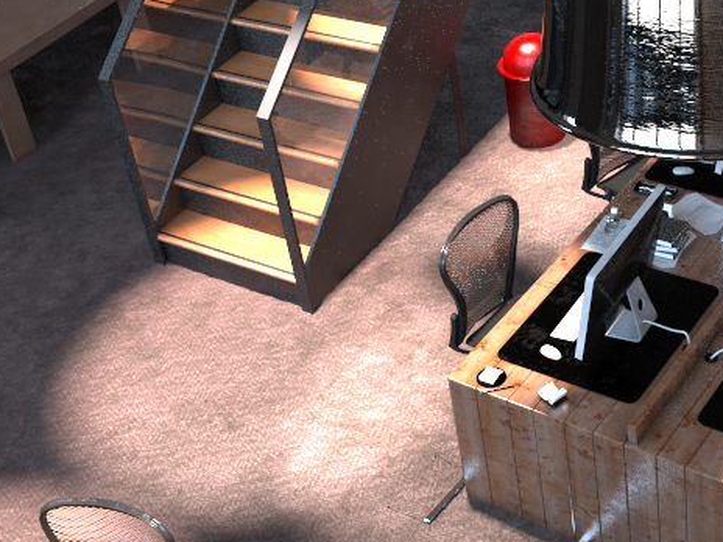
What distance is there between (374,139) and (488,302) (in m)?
1.51

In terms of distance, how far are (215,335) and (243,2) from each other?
209cm

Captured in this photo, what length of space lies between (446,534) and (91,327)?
2.68m

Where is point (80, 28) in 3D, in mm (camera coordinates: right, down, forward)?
(-2259, -1949, 11106)

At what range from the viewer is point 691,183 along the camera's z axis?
6.86 meters

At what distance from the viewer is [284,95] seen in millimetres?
7065

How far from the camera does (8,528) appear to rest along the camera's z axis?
6776mm

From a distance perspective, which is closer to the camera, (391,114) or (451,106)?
(391,114)

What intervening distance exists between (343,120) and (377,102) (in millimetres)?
307

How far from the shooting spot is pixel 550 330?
242 inches

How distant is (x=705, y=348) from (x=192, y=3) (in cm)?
374

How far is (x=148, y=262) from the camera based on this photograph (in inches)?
329

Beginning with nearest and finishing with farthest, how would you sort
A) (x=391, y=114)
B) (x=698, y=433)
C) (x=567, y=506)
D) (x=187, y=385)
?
(x=698, y=433) → (x=567, y=506) → (x=187, y=385) → (x=391, y=114)

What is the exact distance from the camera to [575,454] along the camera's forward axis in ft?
18.9

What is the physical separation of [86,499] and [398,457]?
187 cm

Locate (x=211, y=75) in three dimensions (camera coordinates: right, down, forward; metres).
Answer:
(-0.90, -1.17, 8.27)

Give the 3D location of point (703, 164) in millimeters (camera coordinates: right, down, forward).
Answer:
(1738, -542, 6969)

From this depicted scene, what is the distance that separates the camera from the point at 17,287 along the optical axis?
27.5 ft

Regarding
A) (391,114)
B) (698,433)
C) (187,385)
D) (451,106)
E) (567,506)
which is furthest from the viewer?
(451,106)

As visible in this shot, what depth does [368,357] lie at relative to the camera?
24.1 feet

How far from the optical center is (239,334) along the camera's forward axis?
767 centimetres

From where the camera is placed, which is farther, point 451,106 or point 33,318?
point 451,106

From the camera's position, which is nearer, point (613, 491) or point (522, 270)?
point (613, 491)
